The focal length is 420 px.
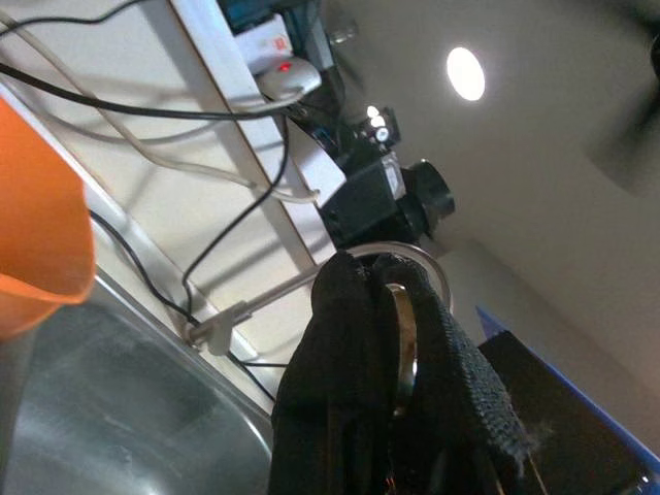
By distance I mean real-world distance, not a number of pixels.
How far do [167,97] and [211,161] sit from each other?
8.6 centimetres

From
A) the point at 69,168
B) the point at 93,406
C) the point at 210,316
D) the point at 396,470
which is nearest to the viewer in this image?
the point at 396,470

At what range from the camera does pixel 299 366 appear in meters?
0.065

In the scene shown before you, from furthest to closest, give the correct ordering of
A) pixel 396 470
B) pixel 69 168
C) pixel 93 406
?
pixel 93 406 → pixel 69 168 → pixel 396 470

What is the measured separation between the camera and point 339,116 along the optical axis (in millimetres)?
544

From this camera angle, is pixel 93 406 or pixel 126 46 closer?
pixel 126 46

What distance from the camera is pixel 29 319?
272 millimetres

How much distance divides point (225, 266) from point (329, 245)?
0.147 meters

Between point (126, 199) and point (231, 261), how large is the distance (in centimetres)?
16.1

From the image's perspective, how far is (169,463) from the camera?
0.587m

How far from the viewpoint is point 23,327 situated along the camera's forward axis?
0.269 meters

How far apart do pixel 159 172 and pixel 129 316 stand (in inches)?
6.29

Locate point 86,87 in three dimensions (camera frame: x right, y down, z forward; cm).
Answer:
(-22.0, -14.6, 37.2)

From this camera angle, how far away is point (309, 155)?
47.5 cm

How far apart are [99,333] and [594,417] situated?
0.663 m

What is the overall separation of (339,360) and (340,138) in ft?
1.621

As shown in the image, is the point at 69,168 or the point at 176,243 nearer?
the point at 69,168

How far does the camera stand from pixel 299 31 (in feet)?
1.529

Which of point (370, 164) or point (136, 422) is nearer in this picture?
point (136, 422)

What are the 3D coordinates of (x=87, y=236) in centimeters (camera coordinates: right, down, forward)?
(-18.4, -0.9, 31.4)

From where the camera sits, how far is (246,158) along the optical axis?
1.595 feet

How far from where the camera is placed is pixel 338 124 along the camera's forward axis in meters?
0.538

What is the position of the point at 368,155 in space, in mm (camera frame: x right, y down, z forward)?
(63, -155, 688)
